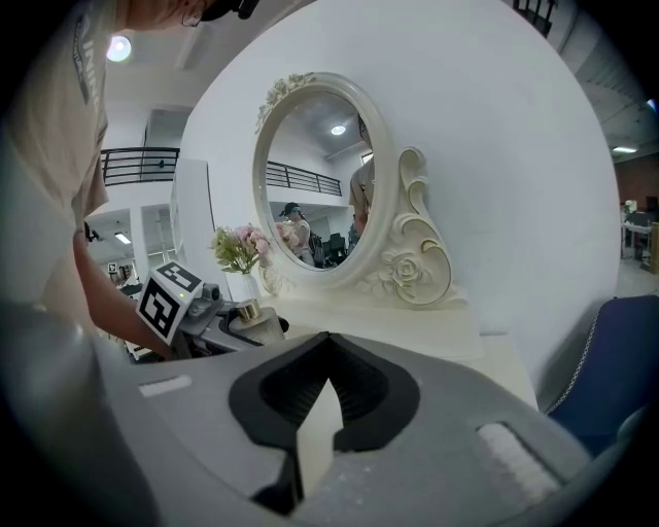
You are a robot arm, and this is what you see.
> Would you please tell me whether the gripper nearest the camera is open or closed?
Slightly open
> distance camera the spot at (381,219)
29.4 cm.
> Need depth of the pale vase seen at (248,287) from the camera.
51.4 cm.
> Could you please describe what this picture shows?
A gripper's wide-angle view shows a white vanity with an ornate oval mirror, pink flowers and a bottle held by another gripper, with a person standing at the left.
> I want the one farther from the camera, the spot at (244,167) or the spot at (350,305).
The spot at (244,167).
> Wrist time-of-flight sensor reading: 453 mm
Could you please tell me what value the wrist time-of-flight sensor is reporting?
453 mm
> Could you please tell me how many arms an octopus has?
An octopus has eight arms.
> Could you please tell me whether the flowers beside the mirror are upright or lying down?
Upright
